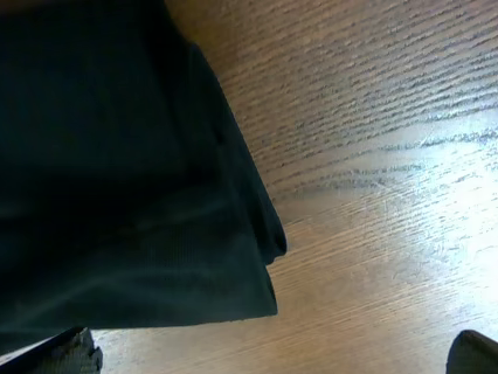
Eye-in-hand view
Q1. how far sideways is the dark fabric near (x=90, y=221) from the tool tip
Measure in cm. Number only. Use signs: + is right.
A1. -7.9

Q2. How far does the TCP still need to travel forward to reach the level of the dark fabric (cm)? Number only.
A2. 7.5

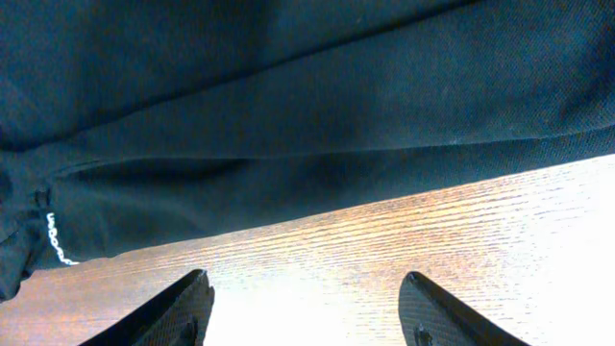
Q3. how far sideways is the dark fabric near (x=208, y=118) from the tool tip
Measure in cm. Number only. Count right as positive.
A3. -6.2

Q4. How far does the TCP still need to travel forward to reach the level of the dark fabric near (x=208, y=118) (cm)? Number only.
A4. 12.2

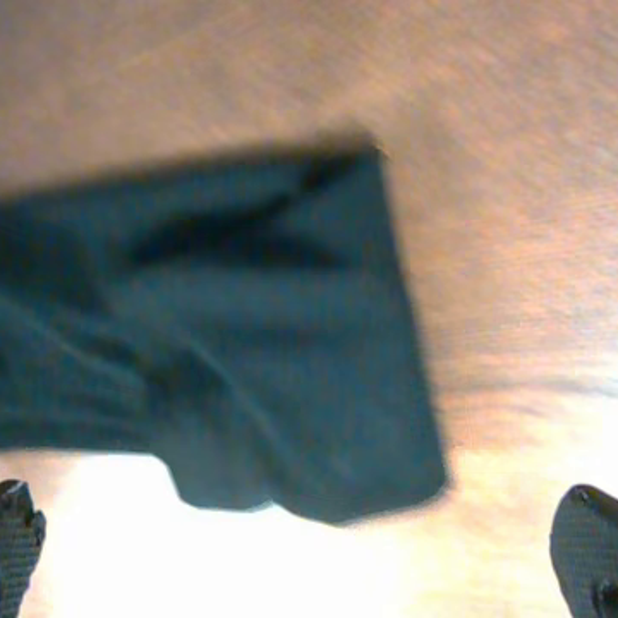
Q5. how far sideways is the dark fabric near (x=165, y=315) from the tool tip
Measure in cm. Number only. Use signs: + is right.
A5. -6.4

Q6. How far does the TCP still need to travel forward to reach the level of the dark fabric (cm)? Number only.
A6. 17.3

